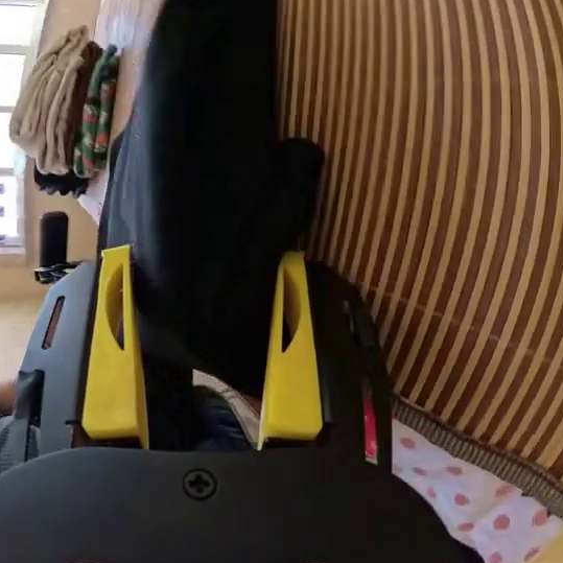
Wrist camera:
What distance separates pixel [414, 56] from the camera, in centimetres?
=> approximately 9.6 centimetres
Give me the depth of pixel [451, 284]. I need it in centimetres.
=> approximately 10.4 centimetres
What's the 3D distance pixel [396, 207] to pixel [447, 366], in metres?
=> approximately 0.065 metres
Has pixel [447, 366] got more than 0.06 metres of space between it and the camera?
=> yes
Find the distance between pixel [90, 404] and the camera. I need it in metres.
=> approximately 0.056 metres
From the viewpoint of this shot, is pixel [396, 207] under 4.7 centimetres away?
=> no
